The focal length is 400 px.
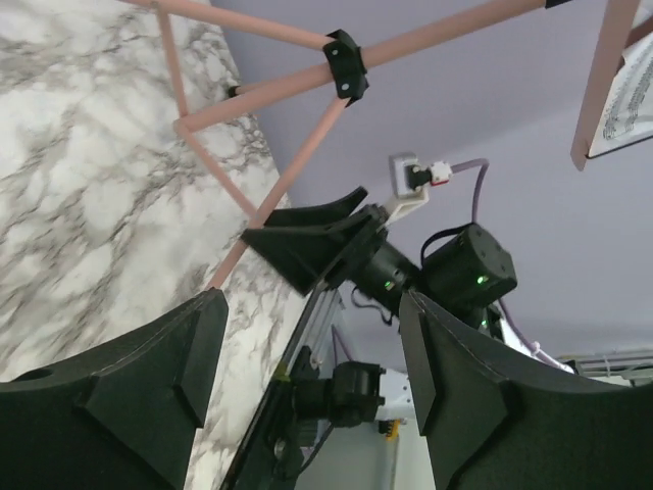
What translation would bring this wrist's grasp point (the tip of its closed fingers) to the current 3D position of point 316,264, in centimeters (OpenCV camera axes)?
(-0.5, -0.6, 21.1)

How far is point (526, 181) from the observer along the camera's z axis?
2.254 feet

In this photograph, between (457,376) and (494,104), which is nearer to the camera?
(457,376)

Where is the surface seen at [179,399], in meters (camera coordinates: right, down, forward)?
(-0.042, 0.041, 0.109)

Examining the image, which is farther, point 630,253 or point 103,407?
point 630,253

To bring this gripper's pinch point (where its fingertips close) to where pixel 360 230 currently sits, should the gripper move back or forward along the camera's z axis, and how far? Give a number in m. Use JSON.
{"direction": "forward", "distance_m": 0.197}

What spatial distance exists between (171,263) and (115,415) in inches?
15.93

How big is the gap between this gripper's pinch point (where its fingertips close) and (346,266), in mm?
222

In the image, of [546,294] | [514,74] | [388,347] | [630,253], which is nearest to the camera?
[514,74]

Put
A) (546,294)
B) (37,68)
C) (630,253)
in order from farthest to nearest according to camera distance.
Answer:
1. (546,294)
2. (630,253)
3. (37,68)

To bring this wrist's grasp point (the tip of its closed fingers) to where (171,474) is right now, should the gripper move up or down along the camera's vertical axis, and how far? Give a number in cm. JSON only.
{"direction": "down", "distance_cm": 4.0}

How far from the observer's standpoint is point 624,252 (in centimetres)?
70.7

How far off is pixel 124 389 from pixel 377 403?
0.53m

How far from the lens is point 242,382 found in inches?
21.18

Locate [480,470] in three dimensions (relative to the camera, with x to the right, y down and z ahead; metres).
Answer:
(0.030, 0.044, 0.079)

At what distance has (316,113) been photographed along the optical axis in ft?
2.36

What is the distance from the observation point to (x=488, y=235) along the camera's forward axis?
0.38 m

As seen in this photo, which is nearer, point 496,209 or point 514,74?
point 514,74

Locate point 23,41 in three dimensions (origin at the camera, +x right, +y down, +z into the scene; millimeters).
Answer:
(-265, -180, 343)

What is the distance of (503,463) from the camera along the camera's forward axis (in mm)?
70

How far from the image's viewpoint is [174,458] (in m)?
0.11

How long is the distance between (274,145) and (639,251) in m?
0.69

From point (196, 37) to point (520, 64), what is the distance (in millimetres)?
491

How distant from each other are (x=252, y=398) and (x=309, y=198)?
15.72 inches

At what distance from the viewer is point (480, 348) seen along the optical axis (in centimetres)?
8.9

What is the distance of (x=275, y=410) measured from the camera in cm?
58.3

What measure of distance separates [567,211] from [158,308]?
671mm
